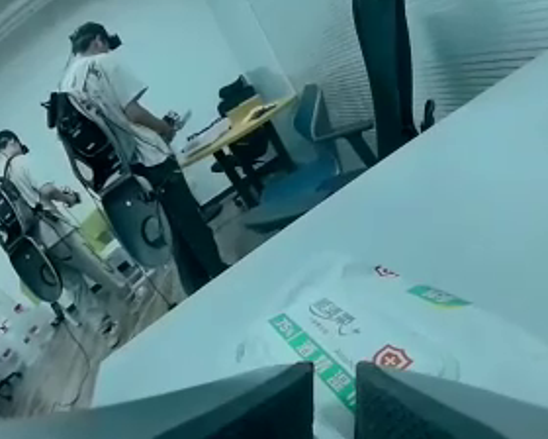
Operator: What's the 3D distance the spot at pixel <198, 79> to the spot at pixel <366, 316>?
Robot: Approximately 3.5 m
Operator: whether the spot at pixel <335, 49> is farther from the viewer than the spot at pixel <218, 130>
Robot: Nope
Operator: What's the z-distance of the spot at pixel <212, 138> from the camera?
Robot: Approximately 2.0 m
